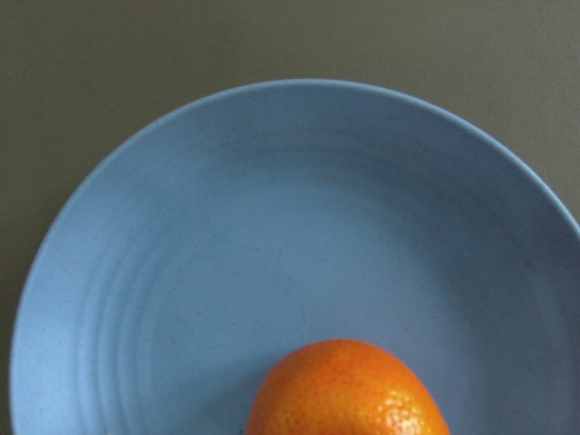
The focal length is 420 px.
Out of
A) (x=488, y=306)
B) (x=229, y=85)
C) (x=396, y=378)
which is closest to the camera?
(x=396, y=378)

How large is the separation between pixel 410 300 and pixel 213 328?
3.39 inches

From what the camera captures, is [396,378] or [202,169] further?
[202,169]

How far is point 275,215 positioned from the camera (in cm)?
18.3

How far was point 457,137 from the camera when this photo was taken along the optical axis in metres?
0.152

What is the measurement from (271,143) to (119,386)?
127 millimetres

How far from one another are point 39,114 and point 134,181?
7.2 cm

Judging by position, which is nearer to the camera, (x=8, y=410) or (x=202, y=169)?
(x=202, y=169)

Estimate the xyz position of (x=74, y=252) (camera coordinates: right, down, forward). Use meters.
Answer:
(-0.089, 0.015, 0.172)

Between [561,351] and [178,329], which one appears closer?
[561,351]

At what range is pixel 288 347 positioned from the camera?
181mm

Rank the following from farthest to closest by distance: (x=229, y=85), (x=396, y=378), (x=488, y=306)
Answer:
(x=229, y=85) > (x=488, y=306) > (x=396, y=378)

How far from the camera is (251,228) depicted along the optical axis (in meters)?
0.185

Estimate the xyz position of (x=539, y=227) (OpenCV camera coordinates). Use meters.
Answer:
(0.090, 0.004, 0.151)

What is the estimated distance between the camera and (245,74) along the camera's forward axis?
190mm

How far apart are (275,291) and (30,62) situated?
0.161 m

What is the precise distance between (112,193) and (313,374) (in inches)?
4.18

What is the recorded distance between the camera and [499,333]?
16.8cm

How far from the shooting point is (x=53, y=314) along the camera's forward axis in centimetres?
17.3

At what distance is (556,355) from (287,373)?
0.103m

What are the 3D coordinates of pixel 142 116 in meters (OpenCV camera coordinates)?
(-0.069, -0.046, 0.195)

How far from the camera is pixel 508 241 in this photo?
16.1 centimetres

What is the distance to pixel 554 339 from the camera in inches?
6.22
